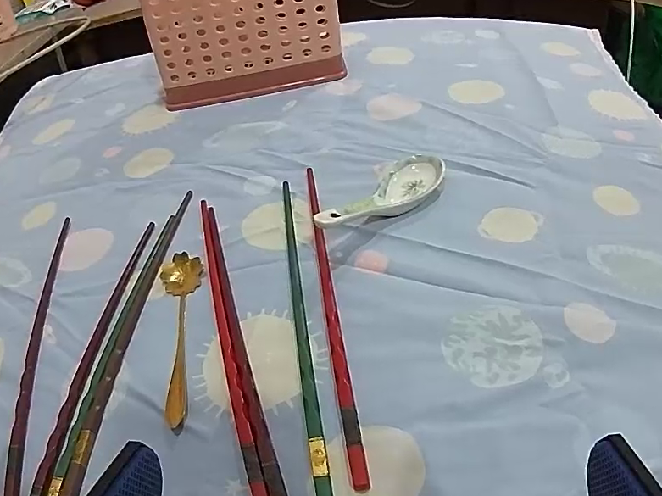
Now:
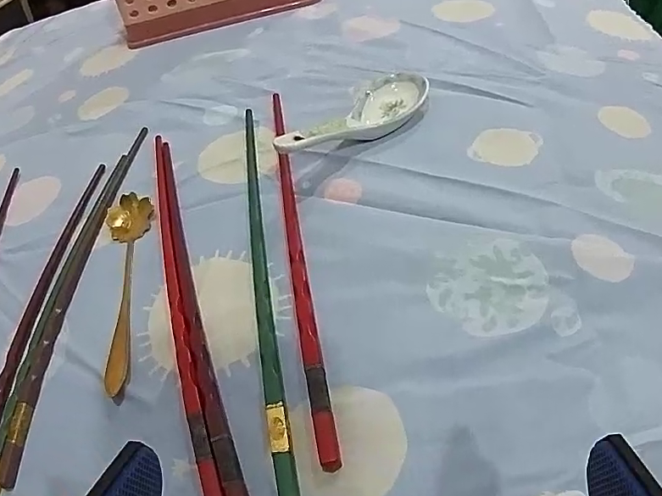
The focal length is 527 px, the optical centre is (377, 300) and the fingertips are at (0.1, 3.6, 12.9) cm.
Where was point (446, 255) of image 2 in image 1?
[458, 320]
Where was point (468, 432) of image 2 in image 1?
[474, 465]
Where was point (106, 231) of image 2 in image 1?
[160, 284]
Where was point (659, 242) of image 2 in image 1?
[640, 308]
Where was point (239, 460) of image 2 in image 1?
[284, 482]
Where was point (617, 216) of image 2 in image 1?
[604, 287]
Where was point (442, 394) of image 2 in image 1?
[454, 434]
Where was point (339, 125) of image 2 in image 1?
[368, 203]
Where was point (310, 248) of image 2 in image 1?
[344, 310]
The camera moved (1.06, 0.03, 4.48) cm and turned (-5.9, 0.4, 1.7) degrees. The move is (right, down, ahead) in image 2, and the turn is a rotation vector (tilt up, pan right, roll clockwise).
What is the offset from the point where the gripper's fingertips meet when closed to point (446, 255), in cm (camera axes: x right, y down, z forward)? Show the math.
Match in image 1: (458, 320)
Lens distortion: small
Corrected for the turn = (458, 320) rotated by (5.9, -0.4, -1.7) degrees = (454, 263)
Shift in x = 454 - 446 = 8 px, too small to triangulate
Depth by eye ≈ 23.0 cm
Right of the camera = (x - centre x) · depth / focal length = (446 - 377) · 23.0 / 527 = 3.0 cm
Down from the camera = (y - centre y) · depth / focal length = (255 - 300) · 23.0 / 527 = -2.0 cm
Offset = (right, down, depth) - fingertips = (3.0, -2.0, 23.0) - (0.1, 3.6, 12.9) = (2.9, -5.6, 10.1) cm
Between the fingers? no
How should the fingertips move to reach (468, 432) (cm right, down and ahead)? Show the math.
Match in image 1: (474, 465)
Lens distortion: too large to triangulate
Depth by eye ≈ 18.2 cm
Right of the camera ≈ 3.2 cm
Down from the camera ≈ 4.7 cm
Offset = (right, down, depth) - fingertips = (3.2, 4.7, 18.2) - (0.1, 3.6, 12.9) = (3.1, 1.1, 5.3) cm
Between the fingers? no
